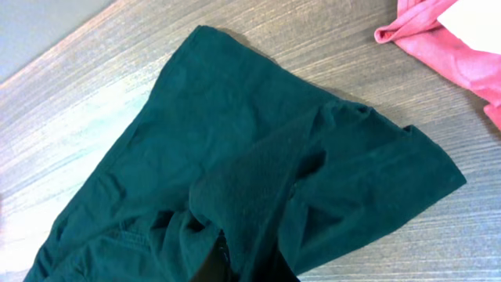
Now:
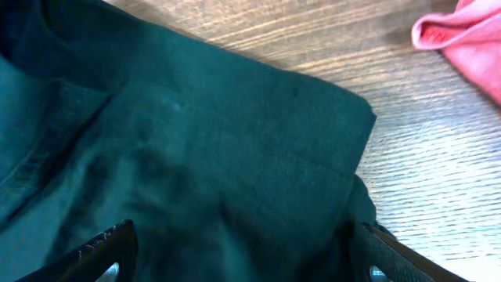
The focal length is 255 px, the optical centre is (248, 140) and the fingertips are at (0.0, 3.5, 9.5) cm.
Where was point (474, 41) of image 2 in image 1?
[406, 36]
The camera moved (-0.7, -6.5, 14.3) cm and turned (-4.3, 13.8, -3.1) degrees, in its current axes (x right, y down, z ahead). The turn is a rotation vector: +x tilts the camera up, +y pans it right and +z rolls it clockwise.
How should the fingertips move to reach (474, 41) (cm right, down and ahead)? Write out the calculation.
In image 1: (406, 36)
Lens distortion: small
Corrected for the turn = (406, 36) rotated by (4.3, -13.8, 3.1) degrees = (339, 33)
Disparity in x = 339 - 474 = -135 px
Pixels from centre = 339 - 248 = 91 px
Depth = (focal length × move right - pixels from centre × move ahead) / disparity = (255 × (-0.7) - 91 × 14.3) / (-135) = (-178.5 - 1301.3) / (-135) = -1479.8 / (-135) = 11.0 cm
Right of the camera ≈ 9.9 cm
Down from the camera ≈ -4.3 cm
Offset = (right, down, depth) - fingertips = (9.9, -4.3, 11.0) - (0.0, 3.5, 9.5) = (9.9, -7.8, 1.5) cm
Between the fingers? no
